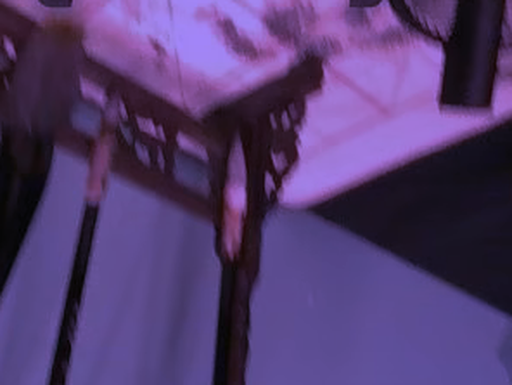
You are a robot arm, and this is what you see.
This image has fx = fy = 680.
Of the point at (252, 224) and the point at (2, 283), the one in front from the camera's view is the point at (2, 283).
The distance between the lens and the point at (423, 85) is 17 inches.
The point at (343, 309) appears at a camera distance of 24 inches.
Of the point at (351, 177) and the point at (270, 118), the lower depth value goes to the point at (270, 118).
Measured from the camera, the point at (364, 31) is 16 inches away.
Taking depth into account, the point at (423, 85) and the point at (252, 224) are 6 inches apart.
